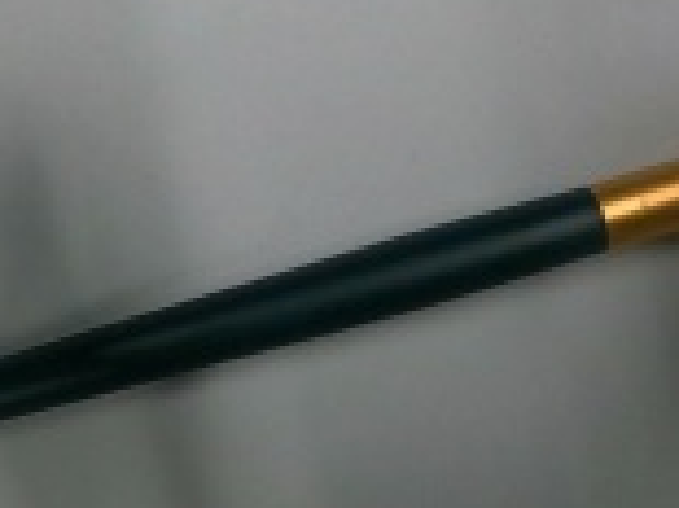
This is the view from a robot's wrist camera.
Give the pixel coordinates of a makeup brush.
(413, 269)
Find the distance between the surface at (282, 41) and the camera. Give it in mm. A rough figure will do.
108
